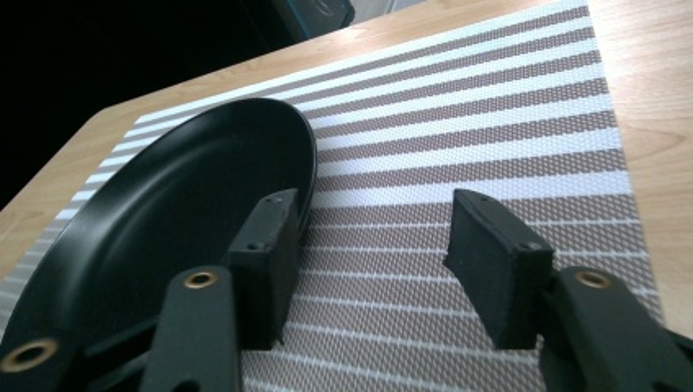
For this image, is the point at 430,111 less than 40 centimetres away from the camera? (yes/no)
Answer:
Yes
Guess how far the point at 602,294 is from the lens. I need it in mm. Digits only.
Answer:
63
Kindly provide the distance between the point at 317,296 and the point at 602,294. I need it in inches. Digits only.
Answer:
4.5
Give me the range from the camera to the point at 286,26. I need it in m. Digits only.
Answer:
1.181
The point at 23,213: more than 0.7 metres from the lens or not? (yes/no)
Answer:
No
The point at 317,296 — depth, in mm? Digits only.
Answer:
157
